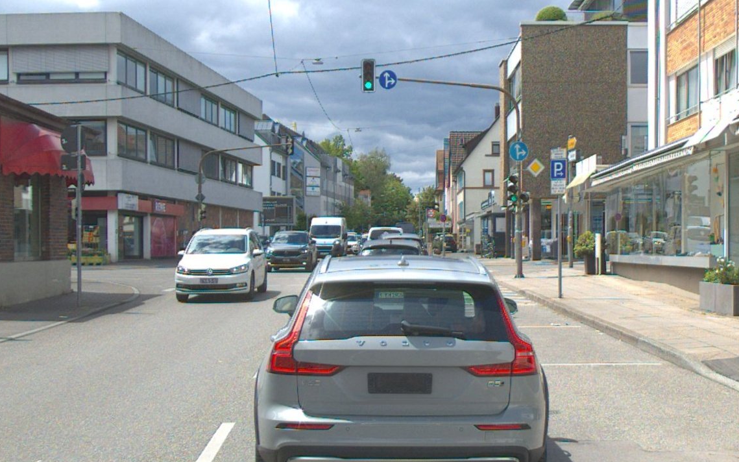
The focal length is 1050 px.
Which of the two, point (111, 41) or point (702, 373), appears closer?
point (702, 373)

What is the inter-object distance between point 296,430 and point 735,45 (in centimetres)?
2412

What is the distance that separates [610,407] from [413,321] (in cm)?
328

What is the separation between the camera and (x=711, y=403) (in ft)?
33.5

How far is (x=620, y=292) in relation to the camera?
79.7 feet

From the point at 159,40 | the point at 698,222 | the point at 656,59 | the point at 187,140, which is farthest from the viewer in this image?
the point at 187,140

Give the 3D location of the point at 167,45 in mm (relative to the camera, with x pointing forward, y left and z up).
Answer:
(62000, 11803, 10348)

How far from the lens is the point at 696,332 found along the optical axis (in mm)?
15307

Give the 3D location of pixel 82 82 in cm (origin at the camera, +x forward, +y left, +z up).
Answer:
(5573, 1499, 741)

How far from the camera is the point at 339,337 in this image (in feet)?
19.0

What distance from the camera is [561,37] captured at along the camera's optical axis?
165ft

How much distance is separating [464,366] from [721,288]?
46.3 ft

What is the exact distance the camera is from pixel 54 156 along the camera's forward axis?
22.7m

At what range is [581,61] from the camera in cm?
5012

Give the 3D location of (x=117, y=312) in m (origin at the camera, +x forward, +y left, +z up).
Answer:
(22.55, 5.37, -1.65)

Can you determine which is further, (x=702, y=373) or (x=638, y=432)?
(x=702, y=373)

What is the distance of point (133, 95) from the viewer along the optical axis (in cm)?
5641

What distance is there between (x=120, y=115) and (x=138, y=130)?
434cm

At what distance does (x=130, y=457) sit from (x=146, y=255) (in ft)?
176

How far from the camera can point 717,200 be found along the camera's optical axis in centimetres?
2403

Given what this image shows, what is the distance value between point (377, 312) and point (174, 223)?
59.7 metres

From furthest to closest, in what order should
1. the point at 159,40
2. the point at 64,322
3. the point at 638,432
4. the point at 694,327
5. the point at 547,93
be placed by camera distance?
the point at 159,40 → the point at 547,93 → the point at 64,322 → the point at 694,327 → the point at 638,432

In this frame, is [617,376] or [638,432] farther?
[617,376]
